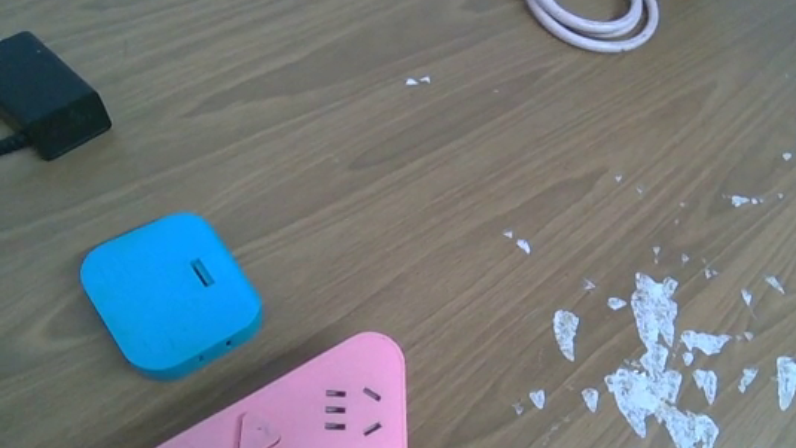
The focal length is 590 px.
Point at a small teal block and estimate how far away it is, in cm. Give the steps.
Location: (176, 302)
Edges: (134, 231), (211, 360)
Apparent size = sqrt((211 - 134)**2 + (360 - 231)**2) = 150 px
Actual size ~ 6.6 cm
Distance = focal length * actual size / apparent size = 590 * 6.6 / 150 = 26.0 cm
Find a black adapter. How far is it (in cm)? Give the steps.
Location: (54, 112)
Edges: (55, 55), (55, 157)
Apparent size = 157 - 55 = 102 px
Actual size ~ 4.6 cm
Distance = focal length * actual size / apparent size = 590 * 4.6 / 102 = 26.6 cm
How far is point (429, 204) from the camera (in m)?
0.313
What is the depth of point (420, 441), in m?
0.257
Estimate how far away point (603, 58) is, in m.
0.400
